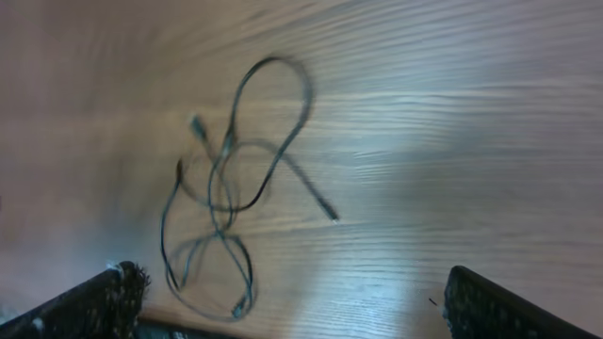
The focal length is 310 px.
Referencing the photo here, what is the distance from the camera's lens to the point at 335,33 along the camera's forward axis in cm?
38.4

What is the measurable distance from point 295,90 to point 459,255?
0.954 feet

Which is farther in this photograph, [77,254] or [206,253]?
[77,254]

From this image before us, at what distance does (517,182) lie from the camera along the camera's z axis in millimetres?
335

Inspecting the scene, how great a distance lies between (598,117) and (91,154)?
72.6 centimetres

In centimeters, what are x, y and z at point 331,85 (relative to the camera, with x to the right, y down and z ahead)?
(4.2, -10.6, 39.3)

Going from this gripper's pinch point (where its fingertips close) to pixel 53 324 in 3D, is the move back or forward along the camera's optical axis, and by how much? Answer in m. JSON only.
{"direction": "back", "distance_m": 0.032}

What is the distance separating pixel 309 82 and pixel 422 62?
13.9 cm

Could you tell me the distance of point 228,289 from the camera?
487mm

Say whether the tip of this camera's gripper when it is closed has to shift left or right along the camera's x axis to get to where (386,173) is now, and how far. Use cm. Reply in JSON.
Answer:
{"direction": "right", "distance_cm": 11.0}

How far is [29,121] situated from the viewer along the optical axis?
1.985 feet

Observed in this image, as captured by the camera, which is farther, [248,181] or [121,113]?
[121,113]

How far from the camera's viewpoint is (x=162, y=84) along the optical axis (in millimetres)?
484

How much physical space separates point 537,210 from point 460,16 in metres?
0.23

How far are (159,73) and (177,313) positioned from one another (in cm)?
40.6

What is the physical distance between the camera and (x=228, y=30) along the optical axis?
0.43 m

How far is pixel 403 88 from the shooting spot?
364 mm

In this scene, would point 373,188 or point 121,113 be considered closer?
point 373,188

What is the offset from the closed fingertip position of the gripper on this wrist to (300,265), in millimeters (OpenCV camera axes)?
(2, 105, 344)

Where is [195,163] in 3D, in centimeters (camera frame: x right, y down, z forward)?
(-16.2, -0.7, 48.0)

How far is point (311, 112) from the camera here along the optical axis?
40.6 centimetres

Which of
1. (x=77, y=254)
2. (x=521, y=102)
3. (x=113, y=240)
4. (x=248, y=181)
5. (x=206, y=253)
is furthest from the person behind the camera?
(x=77, y=254)

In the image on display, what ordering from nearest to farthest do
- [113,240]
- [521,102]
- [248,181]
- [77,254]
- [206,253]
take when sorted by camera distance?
1. [521,102]
2. [248,181]
3. [206,253]
4. [113,240]
5. [77,254]

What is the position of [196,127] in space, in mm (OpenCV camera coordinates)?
(-158, -62, 471)

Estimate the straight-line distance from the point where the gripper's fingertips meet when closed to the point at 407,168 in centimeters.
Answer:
31.0

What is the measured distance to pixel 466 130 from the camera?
346mm

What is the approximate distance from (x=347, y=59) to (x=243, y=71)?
148mm
